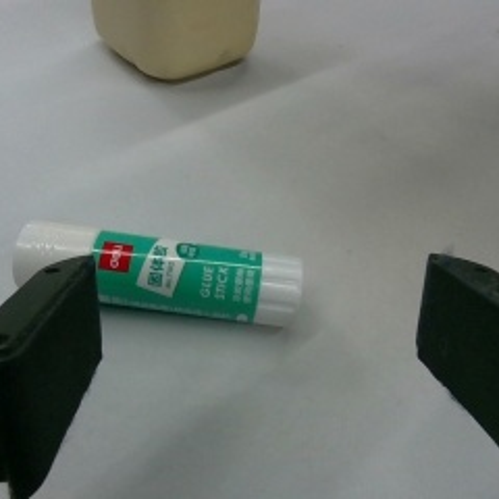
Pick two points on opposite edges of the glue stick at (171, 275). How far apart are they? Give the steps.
Real size ≈ 9.5 cm
Edge pixels: (16, 254), (300, 294)
Size in pixels = √((300 − 16)² + (294 − 254)²) = 287 px
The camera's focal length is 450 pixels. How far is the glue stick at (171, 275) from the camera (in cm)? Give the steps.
Distance = focal length × real size / size in pixels = 450 × 9.5 / 287 = 14.9 cm
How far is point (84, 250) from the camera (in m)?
0.151
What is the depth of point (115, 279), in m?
0.150
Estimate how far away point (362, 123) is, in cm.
26.1
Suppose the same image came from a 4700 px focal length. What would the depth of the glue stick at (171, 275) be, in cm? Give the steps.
Distance = focal length × real size / size in pixels = 4700 × 9.5 / 287 = 155.6 cm
